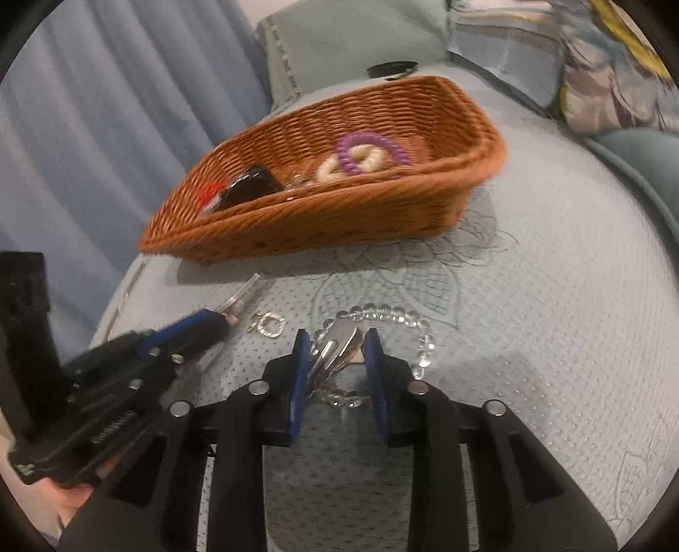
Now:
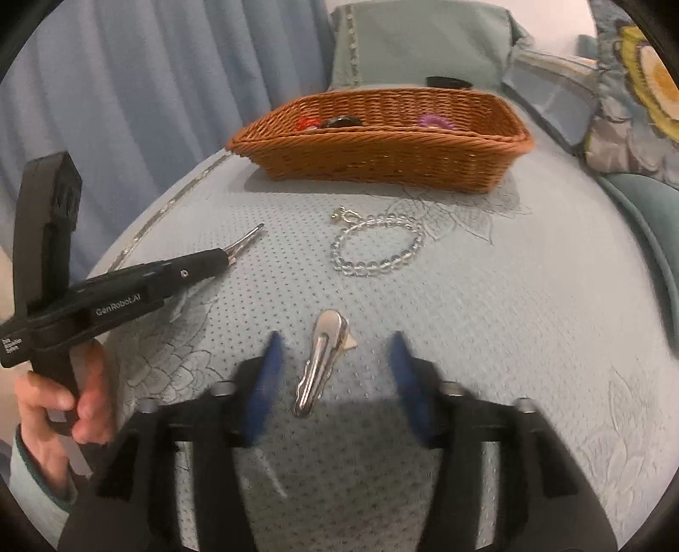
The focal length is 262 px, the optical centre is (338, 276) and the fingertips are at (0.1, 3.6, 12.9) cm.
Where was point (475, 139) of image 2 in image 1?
[403, 183]
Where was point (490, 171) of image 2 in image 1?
[442, 210]
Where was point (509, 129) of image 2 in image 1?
[462, 126]
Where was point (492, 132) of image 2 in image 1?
[442, 132]
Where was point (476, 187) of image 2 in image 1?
[431, 229]
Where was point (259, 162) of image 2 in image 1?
[176, 255]
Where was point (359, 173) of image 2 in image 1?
[279, 245]
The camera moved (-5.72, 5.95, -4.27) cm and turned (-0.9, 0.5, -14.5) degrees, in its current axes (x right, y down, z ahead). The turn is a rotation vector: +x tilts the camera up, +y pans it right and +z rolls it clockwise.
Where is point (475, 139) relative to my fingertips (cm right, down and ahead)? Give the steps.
In image 1: (403, 183)
Lens distortion: too large to triangulate
Depth by eye: about 13.9 cm
Right of the camera: about 9.1 cm
Down from the camera: about -9.1 cm
From the fingertips = (right, down, depth) - fingertips = (9.1, -9.1, 13.9) - (0.1, 3.6, 12.9) = (9.0, -12.7, 1.0) cm
Between the fingers? no
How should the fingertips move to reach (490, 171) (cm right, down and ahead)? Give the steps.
In image 1: (442, 210)
Lens distortion: too large to triangulate
Depth by eye: about 16.8 cm
Right of the camera: about 12.0 cm
Down from the camera: about -8.2 cm
From the fingertips = (right, down, depth) - fingertips = (12.0, -8.2, 16.8) - (0.1, 3.6, 12.9) = (11.9, -11.8, 3.9) cm
Between the fingers? no
